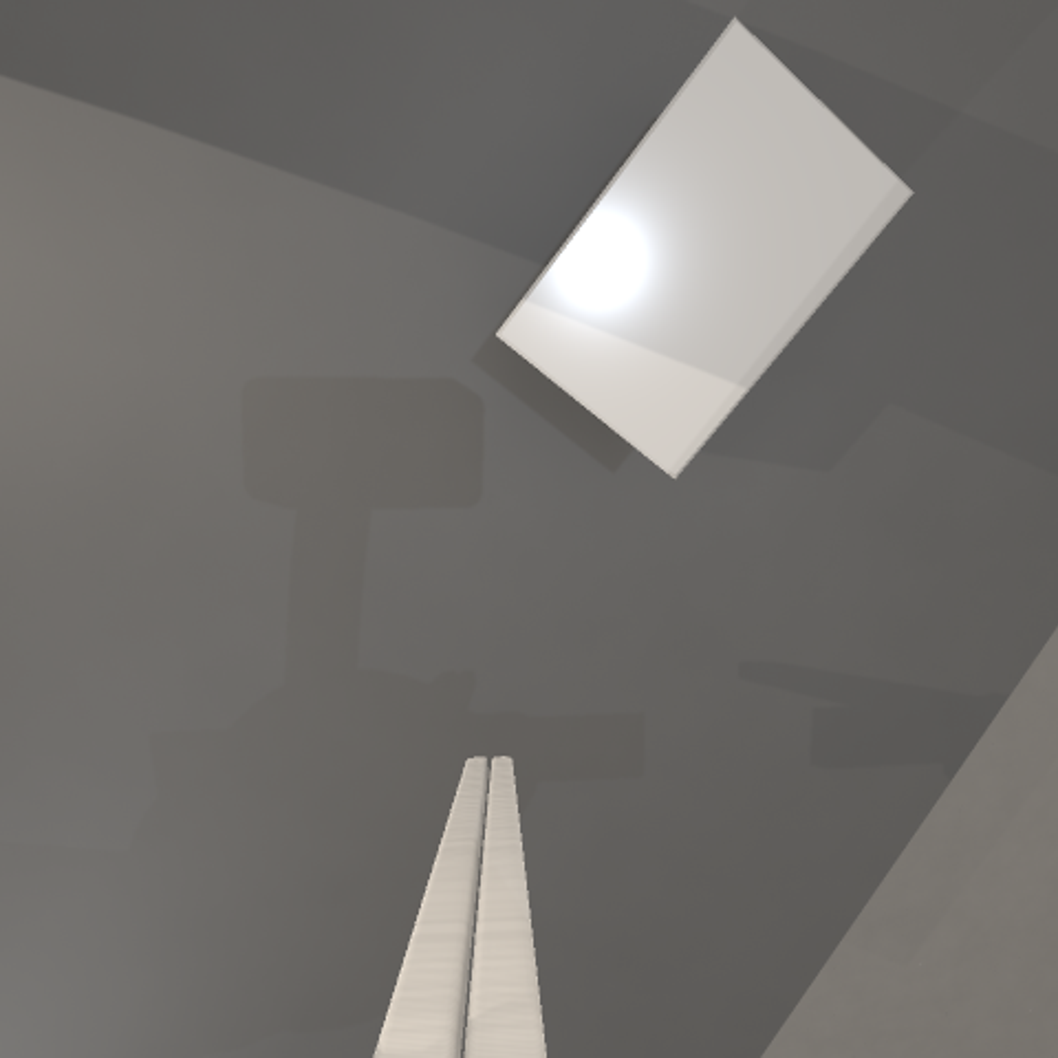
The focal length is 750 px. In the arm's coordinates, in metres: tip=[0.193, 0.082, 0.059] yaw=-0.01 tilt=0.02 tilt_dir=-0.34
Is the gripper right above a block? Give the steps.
Block: pixel (706, 252)
Going straight down, the gripper lands at: (498, 617)
Error right in the image ≈ 0.047 m
Error up in the image ≈ 0.098 m
Image right, in the arm's axes = (cos(yaw), sin(yaw)) = (cos(-0.01), sin(-0.01)) = (1.000, -0.010)
Image up, in the arm's axes = (-sin(yaw), cos(yaw)) = (0.010, 1.000)
Move = error right × image right + error up × image up = 0.047 × (1.000, -0.010) + 0.098 × (0.010, 1.000) = (0.048, 0.098) m
New position = tip + move = (0.193, 0.082) + (0.048, 0.098) = (0.241, 0.180) m
Distance to move = √(0.048² + 0.098²) = 0.109 m
Lined up (within 0.02 m)? 0.109 ≥ 0.02, so no
